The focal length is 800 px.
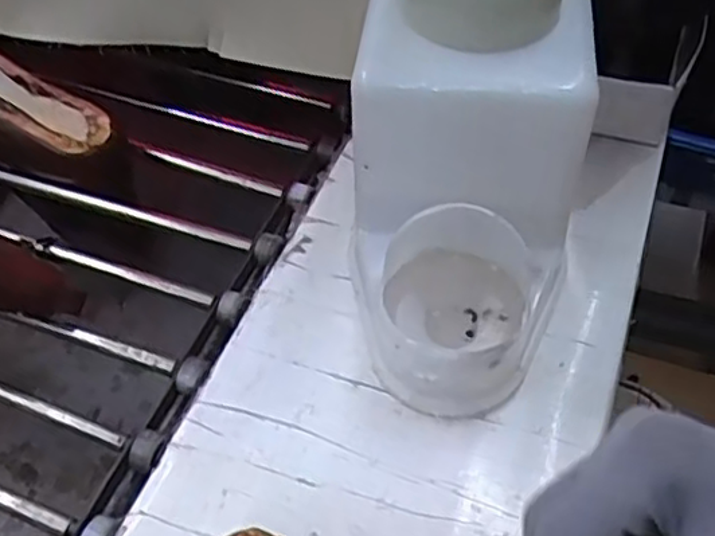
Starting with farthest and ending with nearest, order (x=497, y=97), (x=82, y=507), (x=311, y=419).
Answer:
(x=82, y=507)
(x=311, y=419)
(x=497, y=97)

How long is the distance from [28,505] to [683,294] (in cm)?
126.7

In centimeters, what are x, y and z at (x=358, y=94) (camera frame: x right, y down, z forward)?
(0.0, -9.4, 43.0)

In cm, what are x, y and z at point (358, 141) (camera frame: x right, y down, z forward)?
(0.0, -7.2, 45.2)

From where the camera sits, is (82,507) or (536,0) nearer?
(536,0)

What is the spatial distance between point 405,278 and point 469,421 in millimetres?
94

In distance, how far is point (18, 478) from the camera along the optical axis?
66.4 cm

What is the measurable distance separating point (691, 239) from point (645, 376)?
39.1 cm

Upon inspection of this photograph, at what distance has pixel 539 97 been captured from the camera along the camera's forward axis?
41.7 centimetres

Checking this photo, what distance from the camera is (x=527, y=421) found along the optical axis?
0.464 m

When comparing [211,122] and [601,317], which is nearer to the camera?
[601,317]

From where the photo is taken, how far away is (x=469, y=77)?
0.417 metres

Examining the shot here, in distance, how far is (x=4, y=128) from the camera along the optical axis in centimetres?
64.7

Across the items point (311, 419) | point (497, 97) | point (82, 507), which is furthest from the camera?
point (82, 507)

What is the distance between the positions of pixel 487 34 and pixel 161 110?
1.248 feet

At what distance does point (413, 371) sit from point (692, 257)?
1113mm

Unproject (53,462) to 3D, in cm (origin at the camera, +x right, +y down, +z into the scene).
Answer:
(-25.4, 16.3, 66.8)

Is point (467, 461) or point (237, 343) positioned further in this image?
point (237, 343)

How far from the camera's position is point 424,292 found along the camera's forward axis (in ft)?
1.607

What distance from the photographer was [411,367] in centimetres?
44.4

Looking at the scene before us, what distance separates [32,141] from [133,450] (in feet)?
0.963

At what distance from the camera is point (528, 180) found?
1.521 feet

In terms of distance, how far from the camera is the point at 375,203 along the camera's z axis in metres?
0.483
